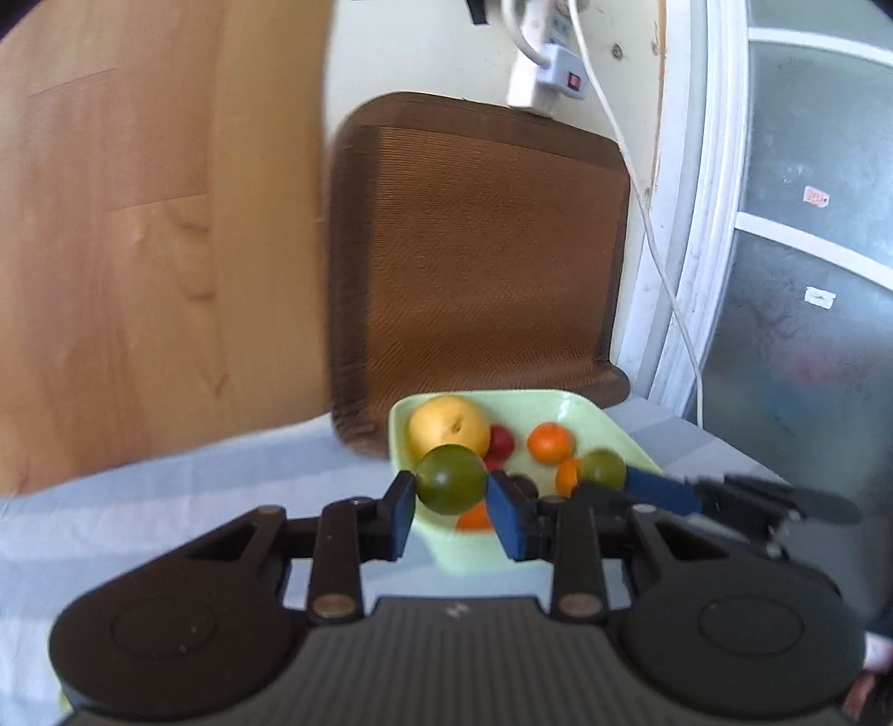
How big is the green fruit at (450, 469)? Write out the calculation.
True size ≈ 2.6 cm
Opposite edges: (450, 444), (450, 515)
Size in the image = 515 − 444 = 71 px
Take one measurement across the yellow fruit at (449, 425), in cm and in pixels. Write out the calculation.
True size ≈ 6.2 cm
Opposite edges: (407, 427), (489, 424)
Size in the image = √((489 − 407)² + (427 − 424)²) = 82 px
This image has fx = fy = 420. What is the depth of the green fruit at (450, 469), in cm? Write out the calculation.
Depth = focal length × true size / size in the image = 420 × 2.6 / 71 = 15.4 cm
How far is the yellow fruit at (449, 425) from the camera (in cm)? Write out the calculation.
Depth = focal length × true size / size in the image = 420 × 6.2 / 82 = 31.8 cm
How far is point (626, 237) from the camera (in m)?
0.511
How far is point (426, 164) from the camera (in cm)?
30.9
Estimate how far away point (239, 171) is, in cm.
25.8
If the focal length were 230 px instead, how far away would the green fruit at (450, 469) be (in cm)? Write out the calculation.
Depth = focal length × true size / size in the image = 230 × 2.6 / 71 = 8.4 cm
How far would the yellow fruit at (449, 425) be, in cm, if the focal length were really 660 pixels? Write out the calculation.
Depth = focal length × true size / size in the image = 660 × 6.2 / 82 = 49.9 cm
